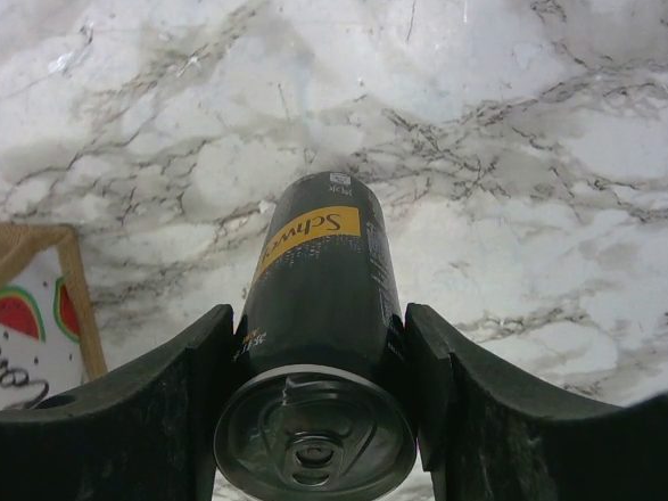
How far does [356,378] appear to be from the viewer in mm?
107

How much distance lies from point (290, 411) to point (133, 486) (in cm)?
4.6

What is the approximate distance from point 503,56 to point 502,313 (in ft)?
0.57

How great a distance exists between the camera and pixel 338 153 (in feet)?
0.90

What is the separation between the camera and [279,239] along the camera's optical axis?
0.550ft

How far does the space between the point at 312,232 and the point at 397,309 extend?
41 millimetres

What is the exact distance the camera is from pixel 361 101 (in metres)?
0.26

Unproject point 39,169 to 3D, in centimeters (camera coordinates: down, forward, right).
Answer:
(-4.9, 27.2, -17.9)

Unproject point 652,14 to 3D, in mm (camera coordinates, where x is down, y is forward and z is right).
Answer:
(-133, 248, 179)

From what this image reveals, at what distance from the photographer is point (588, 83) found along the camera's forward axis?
10.29 inches

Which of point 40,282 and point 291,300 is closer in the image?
point 291,300

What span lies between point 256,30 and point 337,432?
21.7 cm

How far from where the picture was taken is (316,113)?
0.867 feet

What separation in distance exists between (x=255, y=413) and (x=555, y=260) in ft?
0.87

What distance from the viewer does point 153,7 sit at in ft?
0.79

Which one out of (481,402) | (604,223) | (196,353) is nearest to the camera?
(481,402)

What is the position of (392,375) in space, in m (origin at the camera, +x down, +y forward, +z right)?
(0.032, 0.115, 0.015)

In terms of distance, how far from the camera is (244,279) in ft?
1.00

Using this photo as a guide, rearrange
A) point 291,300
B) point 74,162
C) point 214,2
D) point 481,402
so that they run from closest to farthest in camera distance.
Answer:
1. point 481,402
2. point 291,300
3. point 214,2
4. point 74,162

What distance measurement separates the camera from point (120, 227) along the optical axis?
11.36 inches

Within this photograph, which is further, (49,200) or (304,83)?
(49,200)

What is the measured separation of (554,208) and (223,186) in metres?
0.21

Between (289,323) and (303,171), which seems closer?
(289,323)
